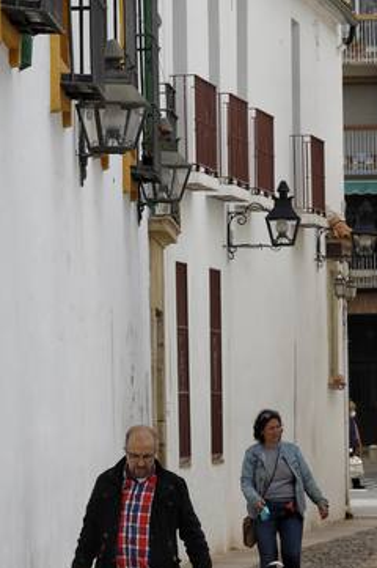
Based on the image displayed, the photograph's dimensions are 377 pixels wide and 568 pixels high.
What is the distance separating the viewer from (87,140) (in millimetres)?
14674

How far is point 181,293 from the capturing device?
2620 centimetres

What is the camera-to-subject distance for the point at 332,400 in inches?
1482

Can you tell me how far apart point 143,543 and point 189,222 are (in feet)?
47.9

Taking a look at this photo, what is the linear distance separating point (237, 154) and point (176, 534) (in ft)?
53.6

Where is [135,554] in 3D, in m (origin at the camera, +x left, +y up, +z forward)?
(0.25, -1.28, 12.27)

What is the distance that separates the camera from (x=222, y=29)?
92.9 feet

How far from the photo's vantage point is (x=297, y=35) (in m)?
33.9

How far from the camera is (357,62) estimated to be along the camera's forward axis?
61521 millimetres

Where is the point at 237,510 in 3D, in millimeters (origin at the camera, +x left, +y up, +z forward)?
(-552, -2530, 29008)

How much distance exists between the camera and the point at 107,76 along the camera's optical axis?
14807mm

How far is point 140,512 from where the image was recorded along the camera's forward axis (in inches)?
485

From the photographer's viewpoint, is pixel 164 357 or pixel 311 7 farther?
pixel 311 7

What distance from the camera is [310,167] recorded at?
3443 centimetres

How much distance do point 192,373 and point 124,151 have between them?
11911 millimetres

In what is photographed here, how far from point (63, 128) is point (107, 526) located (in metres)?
2.59

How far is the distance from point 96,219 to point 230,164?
41.7ft

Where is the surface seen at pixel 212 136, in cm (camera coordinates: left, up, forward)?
(-26, 156, 2724)

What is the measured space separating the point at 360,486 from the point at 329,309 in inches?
459
